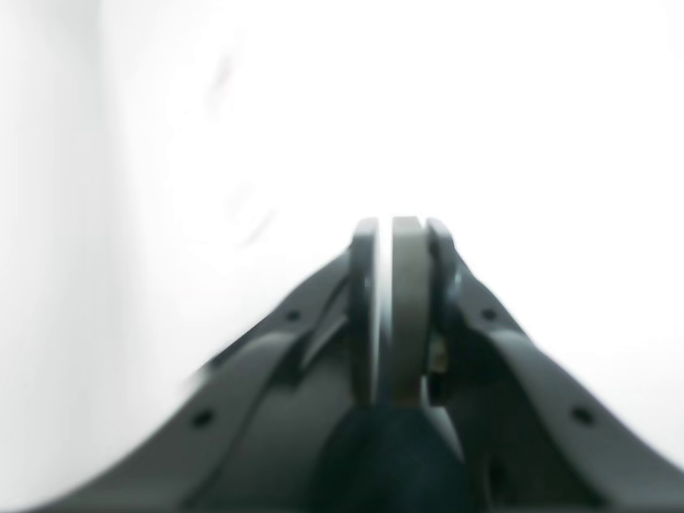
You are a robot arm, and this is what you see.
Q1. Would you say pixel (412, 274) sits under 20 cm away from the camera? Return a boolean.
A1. true

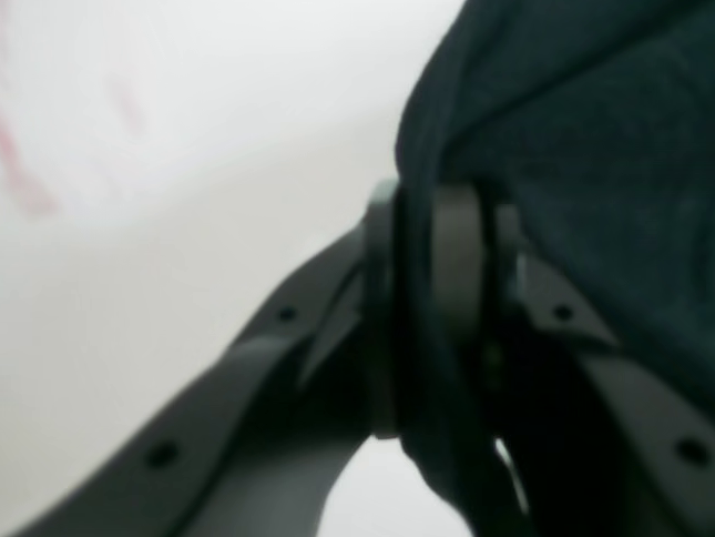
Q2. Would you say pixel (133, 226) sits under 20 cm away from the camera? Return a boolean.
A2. false

